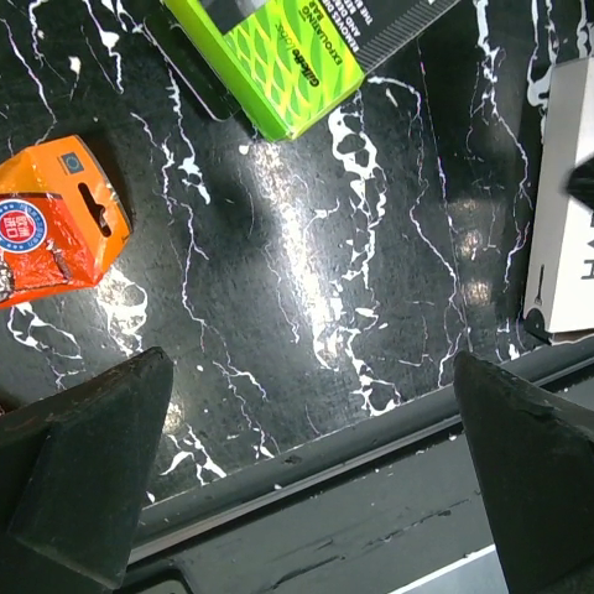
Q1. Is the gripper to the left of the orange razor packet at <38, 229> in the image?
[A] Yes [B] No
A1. B

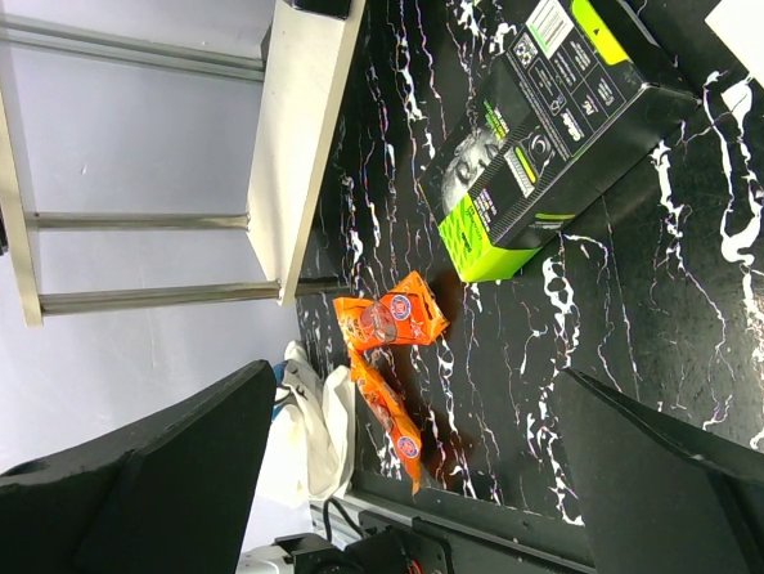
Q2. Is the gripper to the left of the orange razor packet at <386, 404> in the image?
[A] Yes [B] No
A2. B

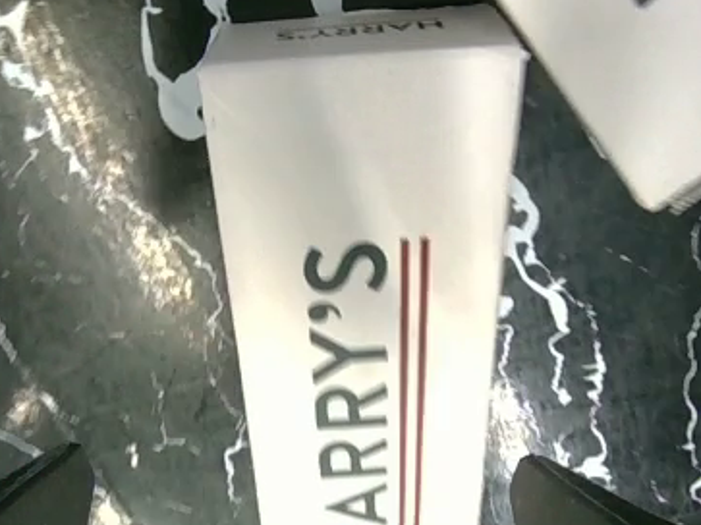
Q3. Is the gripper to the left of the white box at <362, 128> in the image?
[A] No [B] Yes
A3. B

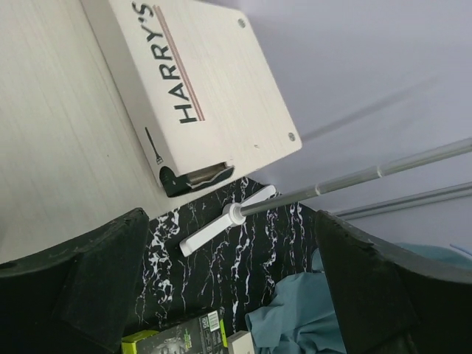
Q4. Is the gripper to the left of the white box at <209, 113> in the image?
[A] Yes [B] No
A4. B

